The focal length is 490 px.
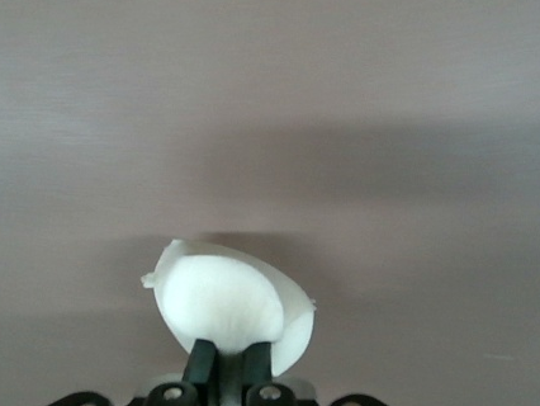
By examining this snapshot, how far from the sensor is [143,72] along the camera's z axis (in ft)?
0.580

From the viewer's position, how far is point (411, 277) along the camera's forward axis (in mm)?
194

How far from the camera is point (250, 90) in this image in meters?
0.180

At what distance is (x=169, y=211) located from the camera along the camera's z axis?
184 mm

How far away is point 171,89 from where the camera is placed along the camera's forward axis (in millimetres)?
178

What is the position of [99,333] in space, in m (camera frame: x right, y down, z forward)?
(-0.065, 0.050, 0.188)

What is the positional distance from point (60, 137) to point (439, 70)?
14.3cm

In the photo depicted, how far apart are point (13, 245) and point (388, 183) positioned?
143 mm

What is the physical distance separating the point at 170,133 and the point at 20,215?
6.3 centimetres

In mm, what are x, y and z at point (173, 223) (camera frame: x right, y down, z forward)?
(-36, 8, 185)

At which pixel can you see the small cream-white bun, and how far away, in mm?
[228,306], 148 mm

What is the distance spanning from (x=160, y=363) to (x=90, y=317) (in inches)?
1.26

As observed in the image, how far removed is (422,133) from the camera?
0.611ft

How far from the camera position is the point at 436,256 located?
0.193 meters

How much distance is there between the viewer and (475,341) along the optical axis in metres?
0.199

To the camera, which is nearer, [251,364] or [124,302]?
[251,364]

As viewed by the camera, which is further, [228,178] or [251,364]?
[228,178]

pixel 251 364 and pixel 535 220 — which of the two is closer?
pixel 251 364
